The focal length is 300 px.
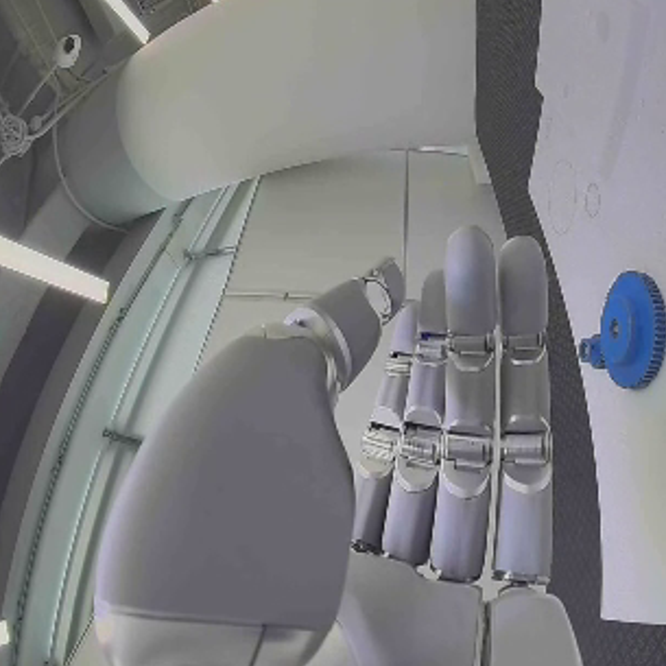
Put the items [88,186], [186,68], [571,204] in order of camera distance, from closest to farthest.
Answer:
[571,204]
[186,68]
[88,186]

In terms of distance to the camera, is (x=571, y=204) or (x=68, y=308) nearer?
(x=571, y=204)

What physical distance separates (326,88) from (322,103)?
66 mm

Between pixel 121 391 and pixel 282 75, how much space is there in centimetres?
150.6

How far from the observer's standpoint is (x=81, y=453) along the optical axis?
3.645 feet

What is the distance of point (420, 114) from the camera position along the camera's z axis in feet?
3.84

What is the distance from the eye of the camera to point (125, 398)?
1.38 metres

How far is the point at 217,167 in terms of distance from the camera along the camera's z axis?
1.48m

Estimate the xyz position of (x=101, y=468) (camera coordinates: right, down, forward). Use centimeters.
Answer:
(-118.2, 51.6, 116.6)

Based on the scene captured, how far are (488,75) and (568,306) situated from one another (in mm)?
386

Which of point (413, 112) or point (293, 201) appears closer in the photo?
point (413, 112)

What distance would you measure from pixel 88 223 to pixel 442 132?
6.969 feet

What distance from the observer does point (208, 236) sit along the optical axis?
6.434 feet

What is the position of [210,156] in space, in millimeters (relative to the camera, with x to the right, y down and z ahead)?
(-635, -767, 1421)

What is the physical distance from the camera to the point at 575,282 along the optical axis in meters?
0.23

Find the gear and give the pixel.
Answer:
(627, 326)

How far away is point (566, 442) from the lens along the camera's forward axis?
0.789ft

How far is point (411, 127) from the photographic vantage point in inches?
48.46
